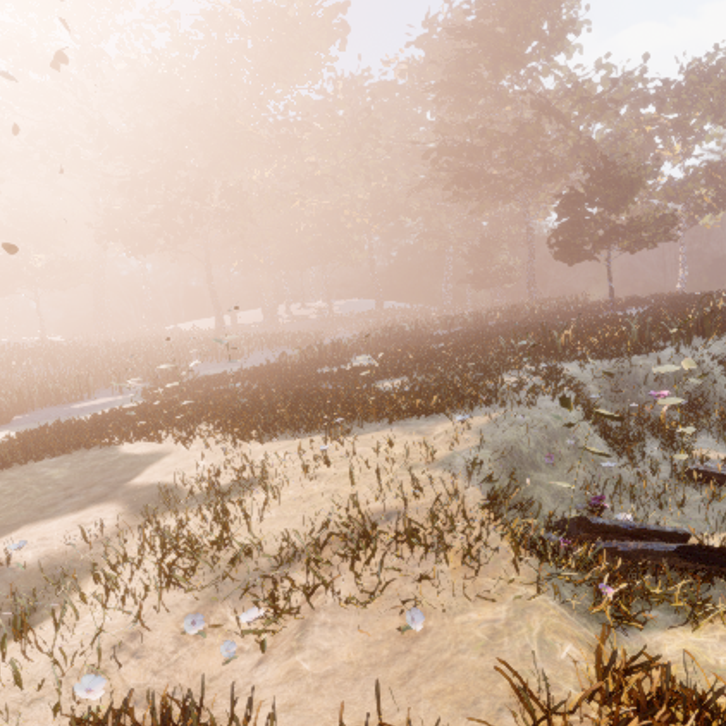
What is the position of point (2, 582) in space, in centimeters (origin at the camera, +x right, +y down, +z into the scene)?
(-488, 297, 731)

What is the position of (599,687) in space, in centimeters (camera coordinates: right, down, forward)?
(171, 236, 402)

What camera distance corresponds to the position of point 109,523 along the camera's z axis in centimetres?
866

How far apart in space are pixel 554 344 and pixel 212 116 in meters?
41.0

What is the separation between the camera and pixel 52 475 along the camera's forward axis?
438 inches

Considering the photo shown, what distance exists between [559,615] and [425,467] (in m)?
3.27

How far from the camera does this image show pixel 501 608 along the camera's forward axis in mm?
5167

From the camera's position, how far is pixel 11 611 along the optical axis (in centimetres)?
643

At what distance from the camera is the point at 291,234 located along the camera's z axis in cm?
7885

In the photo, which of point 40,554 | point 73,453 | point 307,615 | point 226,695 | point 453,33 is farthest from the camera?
point 453,33

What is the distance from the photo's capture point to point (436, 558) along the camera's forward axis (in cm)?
590

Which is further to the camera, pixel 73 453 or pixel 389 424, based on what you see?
pixel 73 453

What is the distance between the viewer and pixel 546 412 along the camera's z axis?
9946 millimetres

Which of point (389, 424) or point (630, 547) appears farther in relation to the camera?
point (389, 424)

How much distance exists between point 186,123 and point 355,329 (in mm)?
27235

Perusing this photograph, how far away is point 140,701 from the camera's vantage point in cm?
486

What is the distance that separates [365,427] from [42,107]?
1926 inches

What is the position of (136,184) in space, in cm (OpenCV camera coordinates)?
(-1832, -1436, 4420)

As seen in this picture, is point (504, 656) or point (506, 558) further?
point (506, 558)

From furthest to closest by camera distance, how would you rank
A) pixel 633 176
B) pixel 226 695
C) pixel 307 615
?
pixel 633 176 → pixel 307 615 → pixel 226 695

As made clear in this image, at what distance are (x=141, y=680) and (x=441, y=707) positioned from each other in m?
2.79

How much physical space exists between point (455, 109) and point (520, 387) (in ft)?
152

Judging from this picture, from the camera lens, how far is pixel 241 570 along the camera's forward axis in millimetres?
6173
